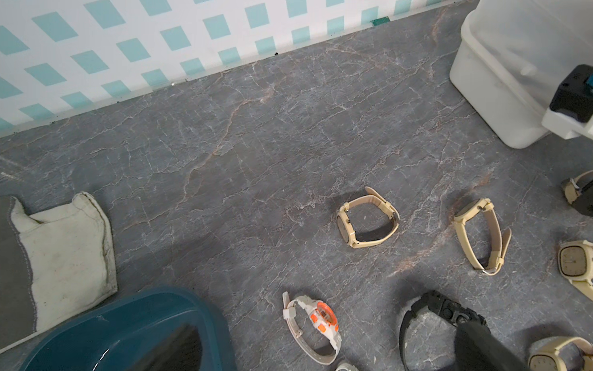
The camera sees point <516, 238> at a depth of 26.9 cm.
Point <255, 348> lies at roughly 26.9 cm from the camera.
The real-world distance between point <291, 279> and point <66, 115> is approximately 44.5 cm.
